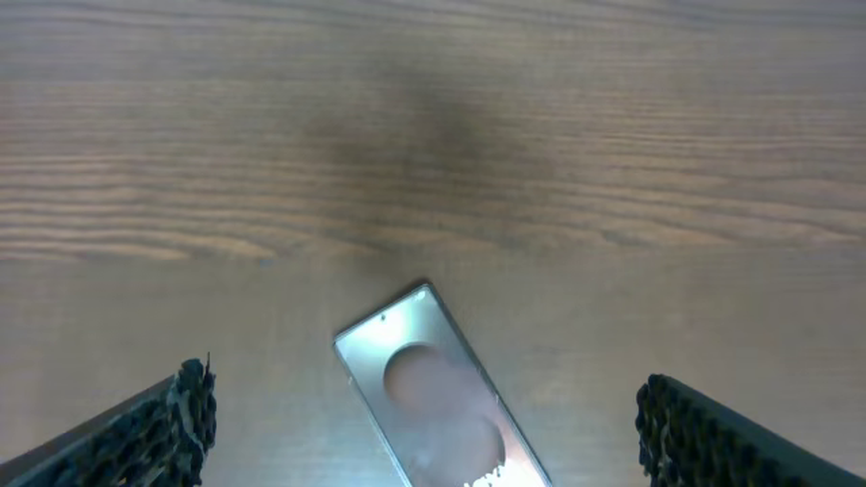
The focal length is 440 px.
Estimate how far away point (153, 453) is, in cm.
7.6
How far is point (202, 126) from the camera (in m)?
0.335
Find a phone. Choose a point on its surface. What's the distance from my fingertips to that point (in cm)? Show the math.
Where the fingertips would meet: at (431, 399), depth: about 9.5 cm
Phone: at (443, 421), depth: about 28.5 cm
Forward = object depth - fingertip depth = 28.5 - 9.5 = 19.0 cm
Right of the fingertips: about 0.5 cm
Down from the fingertips: about 8.1 cm
Straight-line distance = sqrt(forward^2 + right^2 + down^2) = sqrt(19.0^2 + 0.5^2 + 8.1^2) = 20.7 cm
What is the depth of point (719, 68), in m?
0.374
